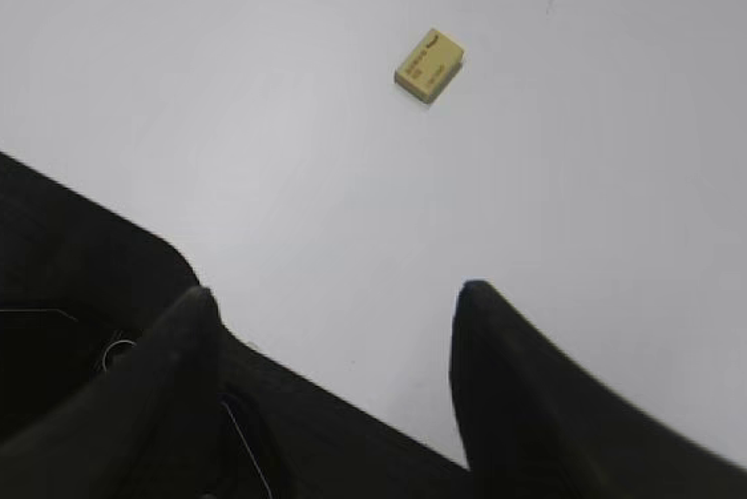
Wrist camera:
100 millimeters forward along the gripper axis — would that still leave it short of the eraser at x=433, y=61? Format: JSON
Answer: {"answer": true}
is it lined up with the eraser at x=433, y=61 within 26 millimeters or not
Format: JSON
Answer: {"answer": false}
